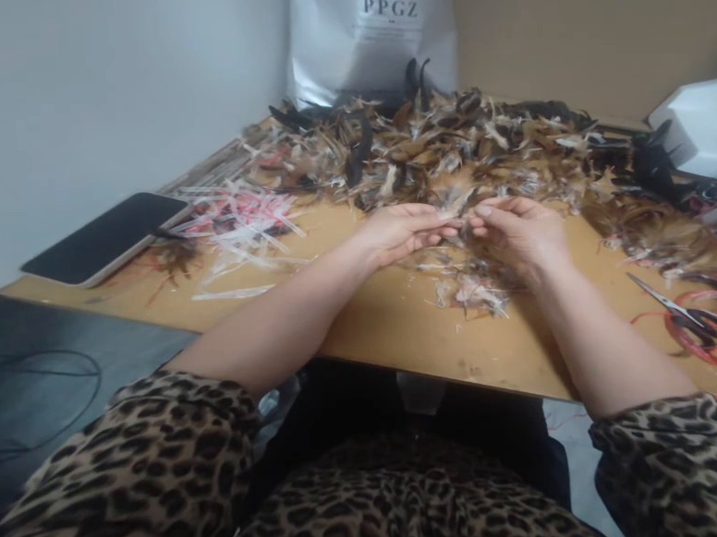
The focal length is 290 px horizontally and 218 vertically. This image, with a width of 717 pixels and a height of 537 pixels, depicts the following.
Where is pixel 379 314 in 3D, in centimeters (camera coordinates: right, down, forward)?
(2.5, 6.6, 32.2)

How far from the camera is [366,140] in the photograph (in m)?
0.380

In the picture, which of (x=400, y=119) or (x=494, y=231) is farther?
(x=400, y=119)

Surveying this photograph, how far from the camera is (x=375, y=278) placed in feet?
1.163

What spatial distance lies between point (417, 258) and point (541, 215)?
16.2cm

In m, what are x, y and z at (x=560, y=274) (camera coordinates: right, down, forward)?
(0.181, 0.008, 0.231)

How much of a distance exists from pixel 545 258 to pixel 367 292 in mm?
195

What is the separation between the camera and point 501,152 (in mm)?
340

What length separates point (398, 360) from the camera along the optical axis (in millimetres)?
292

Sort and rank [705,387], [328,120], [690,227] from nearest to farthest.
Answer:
1. [705,387]
2. [690,227]
3. [328,120]

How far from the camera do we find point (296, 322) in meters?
0.273

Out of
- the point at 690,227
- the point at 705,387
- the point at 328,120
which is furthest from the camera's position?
the point at 328,120

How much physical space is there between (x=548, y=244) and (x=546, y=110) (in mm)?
532

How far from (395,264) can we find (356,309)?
0.089 meters

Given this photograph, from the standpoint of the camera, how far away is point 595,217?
370mm

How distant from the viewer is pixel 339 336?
31.2 cm

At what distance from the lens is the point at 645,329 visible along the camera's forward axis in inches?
11.16

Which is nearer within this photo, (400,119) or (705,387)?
(705,387)

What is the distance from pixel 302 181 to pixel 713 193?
712mm

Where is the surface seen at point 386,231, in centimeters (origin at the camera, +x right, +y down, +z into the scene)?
(2.9, -4.9, 28.7)

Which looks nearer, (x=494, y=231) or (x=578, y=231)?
(x=494, y=231)

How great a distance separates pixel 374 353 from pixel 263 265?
7.33 inches

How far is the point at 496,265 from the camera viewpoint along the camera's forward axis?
0.346 m
